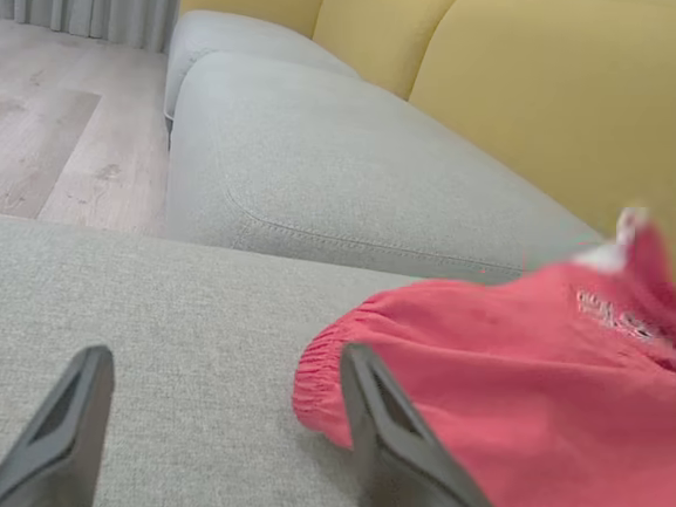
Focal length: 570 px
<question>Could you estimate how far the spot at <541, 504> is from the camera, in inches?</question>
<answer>Around 8.6 inches.</answer>
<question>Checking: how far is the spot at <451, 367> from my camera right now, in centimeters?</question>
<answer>The spot at <451, 367> sits about 23.6 centimeters away.</answer>
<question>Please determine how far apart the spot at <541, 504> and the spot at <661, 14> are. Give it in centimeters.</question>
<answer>Just about 97.3 centimeters.</answer>
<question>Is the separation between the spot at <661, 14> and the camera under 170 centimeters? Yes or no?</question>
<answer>Yes.</answer>
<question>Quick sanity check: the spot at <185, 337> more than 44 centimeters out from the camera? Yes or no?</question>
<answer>No.</answer>
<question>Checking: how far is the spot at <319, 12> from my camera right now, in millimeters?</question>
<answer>The camera is 2679 millimeters from the spot at <319, 12>.</answer>
